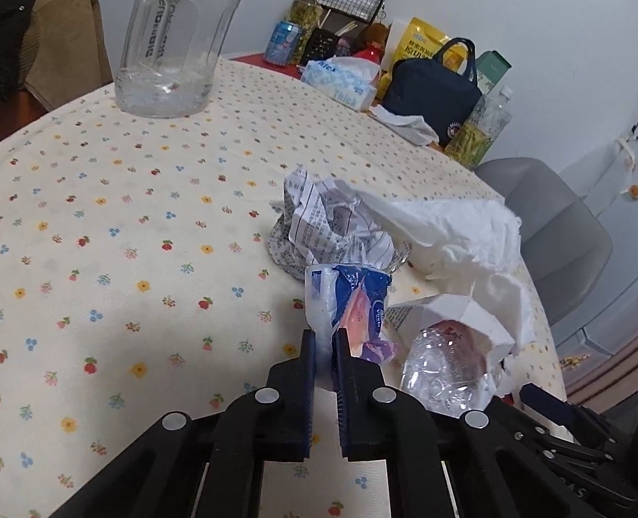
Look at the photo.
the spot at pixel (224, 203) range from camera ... 0.21 m
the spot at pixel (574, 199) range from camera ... 0.59 m
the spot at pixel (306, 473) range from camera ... 0.11 m
